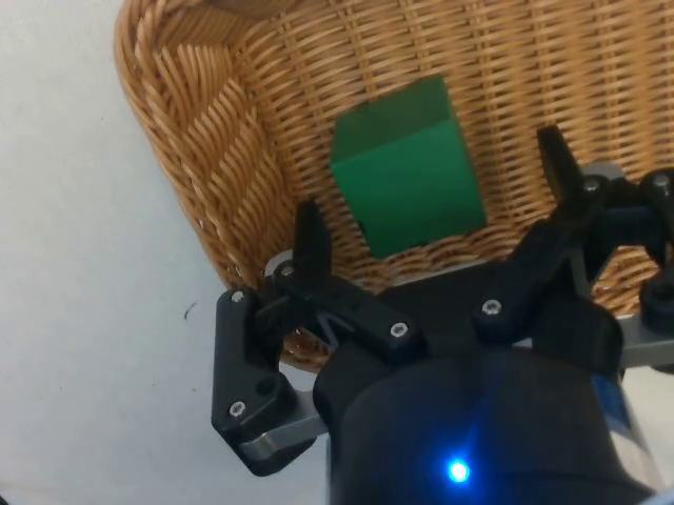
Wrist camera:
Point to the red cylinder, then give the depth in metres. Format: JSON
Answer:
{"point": null, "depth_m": null}
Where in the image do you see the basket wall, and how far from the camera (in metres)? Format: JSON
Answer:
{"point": [201, 137], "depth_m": 0.260}
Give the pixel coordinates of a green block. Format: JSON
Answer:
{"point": [408, 168]}
